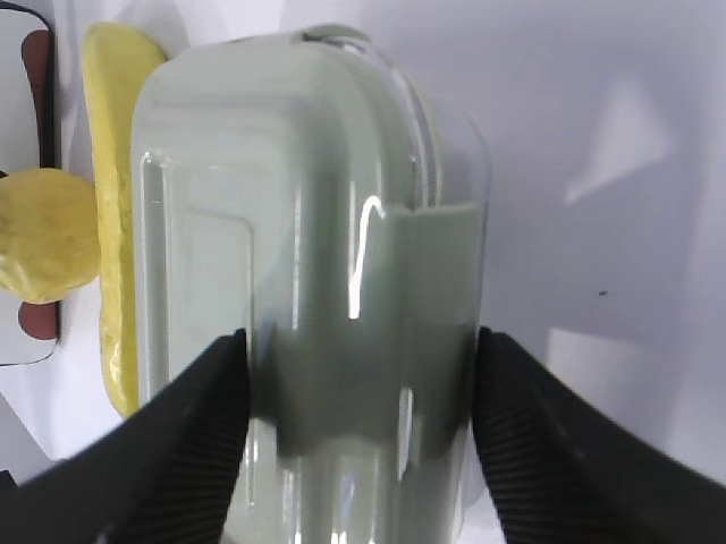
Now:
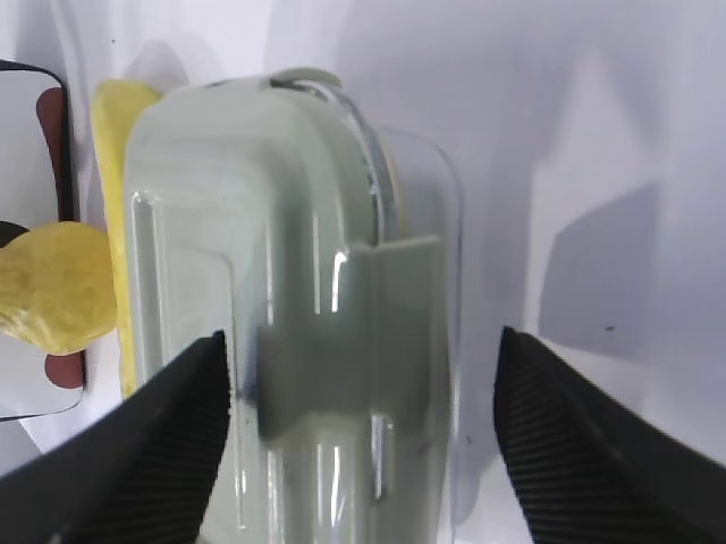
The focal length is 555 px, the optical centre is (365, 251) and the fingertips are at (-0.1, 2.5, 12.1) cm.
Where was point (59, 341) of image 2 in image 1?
[36, 289]
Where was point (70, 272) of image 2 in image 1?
[52, 219]
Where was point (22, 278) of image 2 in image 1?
[2, 222]
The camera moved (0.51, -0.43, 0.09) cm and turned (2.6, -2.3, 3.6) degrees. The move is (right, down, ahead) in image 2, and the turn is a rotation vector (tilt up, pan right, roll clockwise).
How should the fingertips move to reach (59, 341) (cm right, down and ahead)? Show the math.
Same point in image 1: (36, 289)
Lens distortion: small
Without the rotation = (36, 289) rotated by (-2.6, 2.3, -3.6) degrees = (68, 333)
Shift in x = 68 - 59 = 9 px, too small to triangulate
Depth by eye ≈ 30.6 cm
Right of the camera ≈ -16.7 cm
Down from the camera ≈ 4.9 cm
Offset = (right, down, depth) - fingertips = (-16.7, 4.9, 30.6) - (-0.1, 2.5, 12.1) = (-16.6, 2.4, 18.5) cm
Is that point where the fingertips would close? no
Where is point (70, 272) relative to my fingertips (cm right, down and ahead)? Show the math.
Same point in image 1: (52, 219)
Lens distortion: small
Without the rotation = (52, 219) rotated by (-2.6, 2.3, -3.6) degrees = (80, 263)
Shift in x = 80 - 70 = 10 px
Pixels from centre = 80 - 365 = -285 px
Depth = (focal length · move right - pixels from centre · move ahead) / shift = (555 · 0.51 - (-285) · 0.09) / 10 = (283.05 - (-25.65)) / 10 = 308.7 / 10 = 30.9 cm
Right of the camera ≈ -16.2 cm
Down from the camera ≈ 1.2 cm
Offset = (right, down, depth) - fingertips = (-16.2, 1.2, 30.9) - (-0.1, 2.5, 12.1) = (-16.1, -1.3, 18.8) cm
Is that point where the fingertips would close? no
